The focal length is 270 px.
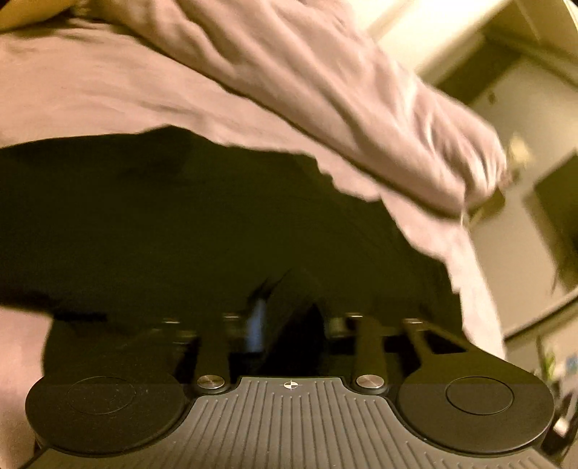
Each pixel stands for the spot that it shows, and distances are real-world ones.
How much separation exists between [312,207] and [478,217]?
7.363 ft

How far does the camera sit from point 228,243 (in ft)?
0.624

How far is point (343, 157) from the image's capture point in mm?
412

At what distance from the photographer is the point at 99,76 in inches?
8.15

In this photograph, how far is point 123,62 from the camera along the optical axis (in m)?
0.239

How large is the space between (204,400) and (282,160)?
0.848ft

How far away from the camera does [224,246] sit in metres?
0.186

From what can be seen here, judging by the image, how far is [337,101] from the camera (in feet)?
1.202

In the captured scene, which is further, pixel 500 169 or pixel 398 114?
pixel 500 169

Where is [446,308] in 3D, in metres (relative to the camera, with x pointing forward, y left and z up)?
(0.323, -0.219, -0.099)

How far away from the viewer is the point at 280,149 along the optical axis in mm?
317

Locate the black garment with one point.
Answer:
[181, 224]

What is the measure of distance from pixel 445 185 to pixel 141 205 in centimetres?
51.9

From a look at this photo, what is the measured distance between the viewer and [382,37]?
4.852 ft

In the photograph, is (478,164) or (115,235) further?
(478,164)

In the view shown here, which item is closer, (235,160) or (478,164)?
(235,160)

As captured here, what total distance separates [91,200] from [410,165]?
18.02 inches

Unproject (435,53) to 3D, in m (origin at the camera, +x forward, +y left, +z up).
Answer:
(1.493, -1.128, 1.418)

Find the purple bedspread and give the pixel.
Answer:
[72, 94]
